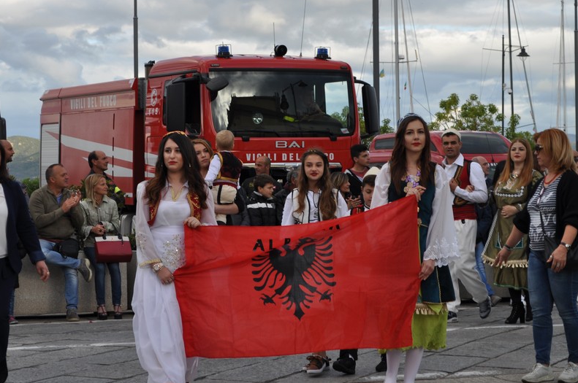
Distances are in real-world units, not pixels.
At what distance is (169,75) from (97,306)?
6327mm

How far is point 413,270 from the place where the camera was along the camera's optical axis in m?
7.39

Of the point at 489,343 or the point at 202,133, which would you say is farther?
the point at 202,133

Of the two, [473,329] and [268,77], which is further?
[268,77]

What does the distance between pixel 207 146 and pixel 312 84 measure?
342 inches

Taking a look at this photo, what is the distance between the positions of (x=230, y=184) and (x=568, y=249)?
3.70 m

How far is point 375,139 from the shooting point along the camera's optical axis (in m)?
27.1

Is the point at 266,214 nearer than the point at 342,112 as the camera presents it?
Yes

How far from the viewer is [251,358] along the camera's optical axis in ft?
30.1

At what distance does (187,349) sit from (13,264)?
1.73 meters

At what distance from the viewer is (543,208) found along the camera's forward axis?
794cm

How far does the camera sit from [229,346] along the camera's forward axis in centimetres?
732

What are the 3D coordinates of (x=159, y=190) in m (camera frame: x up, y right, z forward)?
(0.01, -0.84, 7.18)

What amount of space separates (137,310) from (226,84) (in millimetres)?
10566

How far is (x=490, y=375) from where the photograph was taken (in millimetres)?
8299

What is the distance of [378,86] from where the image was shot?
20005 millimetres

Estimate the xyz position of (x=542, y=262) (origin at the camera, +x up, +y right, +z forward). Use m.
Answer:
(-0.51, 1.81, 7.93)

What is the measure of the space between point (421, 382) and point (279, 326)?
1275 mm

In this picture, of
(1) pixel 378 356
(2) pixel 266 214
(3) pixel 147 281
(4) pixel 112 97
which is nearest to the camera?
(3) pixel 147 281

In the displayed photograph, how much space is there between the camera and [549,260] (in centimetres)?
769

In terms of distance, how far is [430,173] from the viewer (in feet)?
24.3

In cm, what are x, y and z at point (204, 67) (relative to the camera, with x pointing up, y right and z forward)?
(197, -135, 1761)

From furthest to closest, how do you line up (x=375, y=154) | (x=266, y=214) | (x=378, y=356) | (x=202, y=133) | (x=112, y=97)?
(x=375, y=154) → (x=112, y=97) → (x=202, y=133) → (x=266, y=214) → (x=378, y=356)
